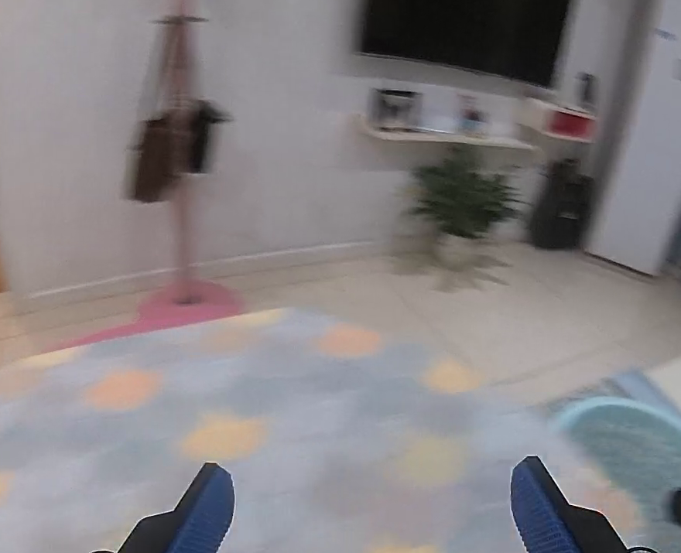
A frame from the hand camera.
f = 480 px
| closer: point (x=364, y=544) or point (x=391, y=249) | Point (x=364, y=544) |
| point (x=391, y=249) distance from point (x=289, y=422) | 189.7 cm |
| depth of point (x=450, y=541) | 25.3 cm |
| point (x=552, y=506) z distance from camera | 8.4 cm |
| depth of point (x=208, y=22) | 140.0 cm |
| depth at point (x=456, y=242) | 204.5 cm |
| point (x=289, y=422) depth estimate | 32.6 cm |
